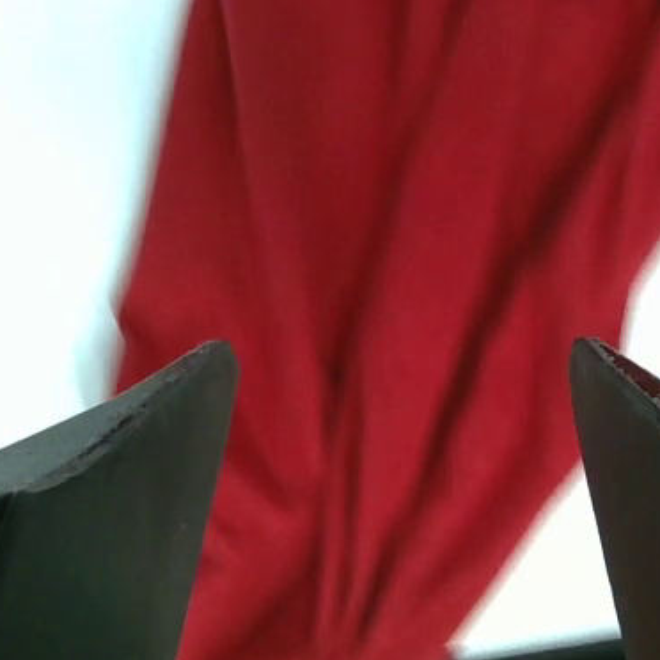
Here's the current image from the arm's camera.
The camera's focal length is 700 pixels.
Distance from the fingertips to the red cloth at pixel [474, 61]: 141mm.
